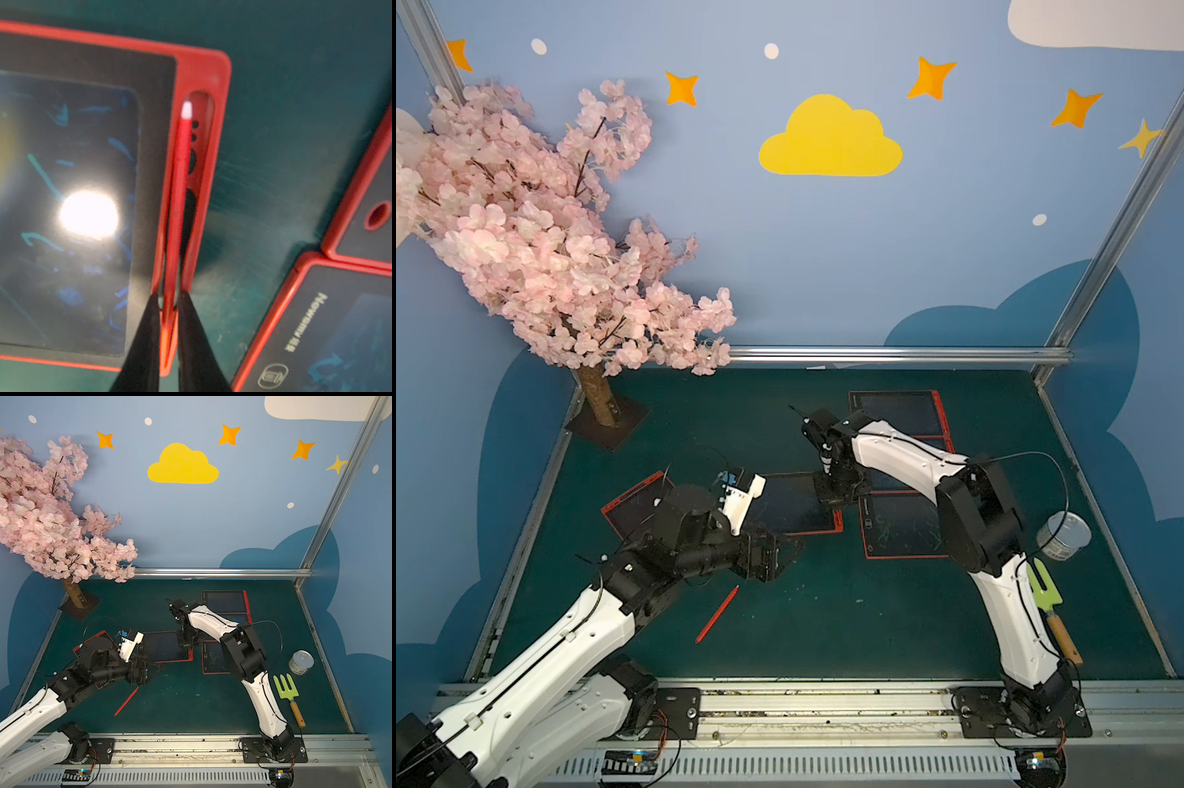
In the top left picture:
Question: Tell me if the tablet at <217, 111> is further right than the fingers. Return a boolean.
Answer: true

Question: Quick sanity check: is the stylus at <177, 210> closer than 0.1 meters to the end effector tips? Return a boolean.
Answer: true

